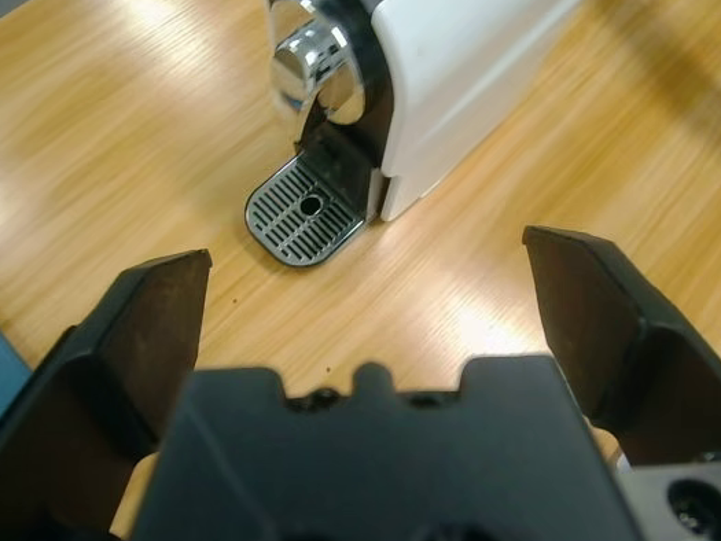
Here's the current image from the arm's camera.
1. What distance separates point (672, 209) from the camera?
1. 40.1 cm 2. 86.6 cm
1
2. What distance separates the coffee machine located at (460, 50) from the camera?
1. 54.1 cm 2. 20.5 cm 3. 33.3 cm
2
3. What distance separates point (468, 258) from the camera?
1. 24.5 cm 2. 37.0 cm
2
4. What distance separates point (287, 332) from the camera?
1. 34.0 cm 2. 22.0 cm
1
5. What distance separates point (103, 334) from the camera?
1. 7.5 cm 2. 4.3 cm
1
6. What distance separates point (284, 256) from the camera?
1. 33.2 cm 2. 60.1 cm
1
